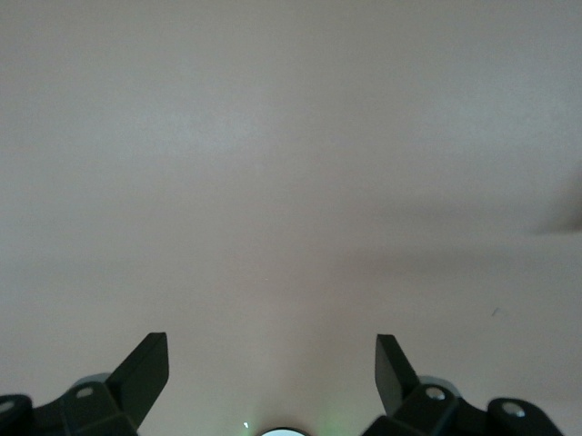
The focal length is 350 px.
3D dist point (x=210, y=205) to point (x=391, y=358) (centimeters) ... 52.4
nearest pick (point (x=391, y=358), point (x=376, y=263)) ... point (x=391, y=358)
point (x=376, y=263) to point (x=444, y=244) dist (centimeters) ... 12.1
camera depth of point (x=267, y=199) (centimeters) ... 60.7
